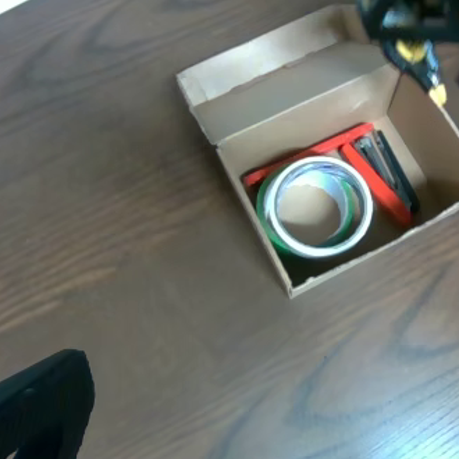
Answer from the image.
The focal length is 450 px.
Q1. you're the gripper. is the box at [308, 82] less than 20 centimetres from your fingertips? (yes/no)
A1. No

